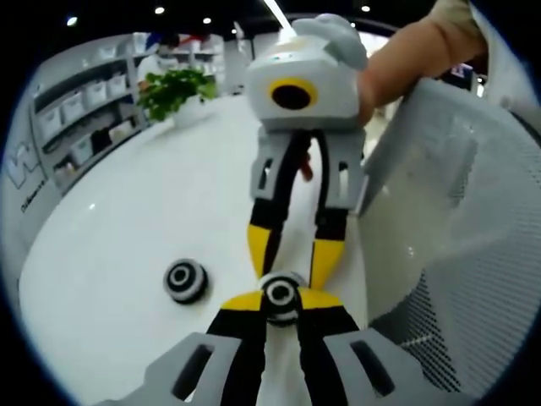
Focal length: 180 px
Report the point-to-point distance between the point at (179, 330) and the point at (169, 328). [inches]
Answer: 0.5 inches
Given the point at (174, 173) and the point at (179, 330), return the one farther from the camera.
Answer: the point at (174, 173)
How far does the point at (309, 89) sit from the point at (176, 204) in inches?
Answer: 9.6 inches
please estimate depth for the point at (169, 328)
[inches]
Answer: 4.4 inches
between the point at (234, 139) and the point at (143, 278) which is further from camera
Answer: the point at (234, 139)
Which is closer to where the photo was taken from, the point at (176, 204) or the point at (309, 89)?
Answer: the point at (309, 89)
